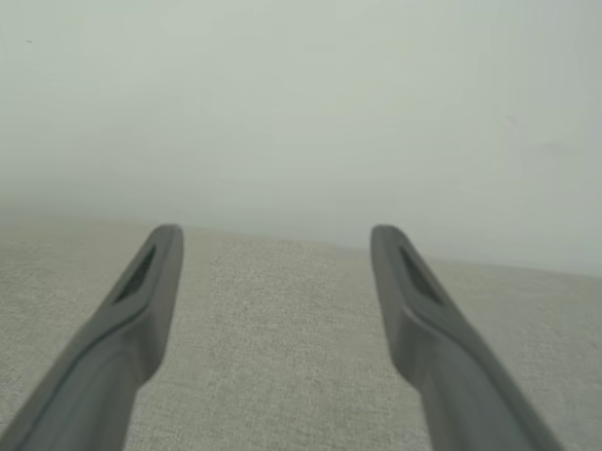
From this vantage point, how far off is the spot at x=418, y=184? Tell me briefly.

Estimated at 60 cm.

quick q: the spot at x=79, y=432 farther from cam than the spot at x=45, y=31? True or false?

false

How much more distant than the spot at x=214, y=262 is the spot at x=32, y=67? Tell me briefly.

By about 17 cm.

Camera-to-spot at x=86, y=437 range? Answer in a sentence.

The spot at x=86, y=437 sits about 6 cm away.

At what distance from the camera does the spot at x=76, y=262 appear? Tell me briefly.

Roughly 42 cm from the viewpoint.

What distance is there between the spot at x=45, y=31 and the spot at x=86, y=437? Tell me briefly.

~66 cm

